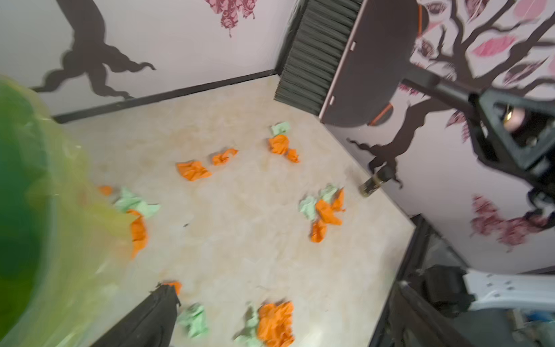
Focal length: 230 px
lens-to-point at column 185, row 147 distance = 20.8 in.
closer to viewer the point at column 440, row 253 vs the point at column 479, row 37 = The point at column 479, row 37.
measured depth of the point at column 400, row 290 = 3.6 in.
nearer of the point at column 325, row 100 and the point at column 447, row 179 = The point at column 325, row 100.
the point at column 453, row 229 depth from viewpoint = 28.9 in.
